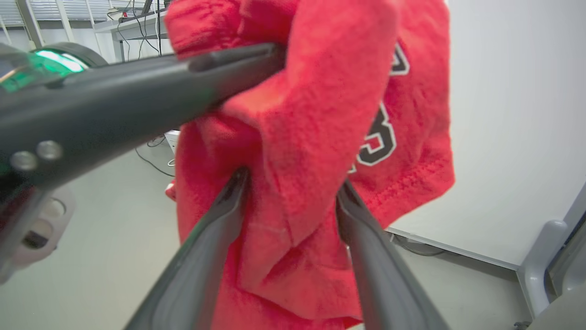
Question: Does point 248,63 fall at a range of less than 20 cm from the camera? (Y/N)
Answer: Y

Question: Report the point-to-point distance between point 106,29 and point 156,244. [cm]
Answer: Around 128 cm.

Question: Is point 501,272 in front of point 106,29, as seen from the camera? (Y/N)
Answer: Y

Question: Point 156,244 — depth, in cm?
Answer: Maybe 80 cm.

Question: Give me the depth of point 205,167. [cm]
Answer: The depth is 10 cm.

